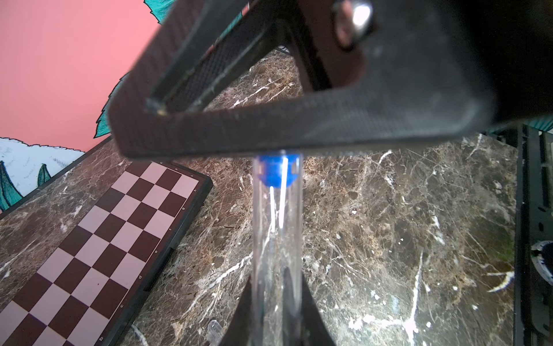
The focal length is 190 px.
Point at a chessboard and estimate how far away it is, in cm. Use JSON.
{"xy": [77, 304], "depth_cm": 23.9}
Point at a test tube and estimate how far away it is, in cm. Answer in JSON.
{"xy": [281, 276], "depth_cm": 7.3}
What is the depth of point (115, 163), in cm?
37.8
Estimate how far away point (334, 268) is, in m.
0.289
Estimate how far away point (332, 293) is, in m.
0.273
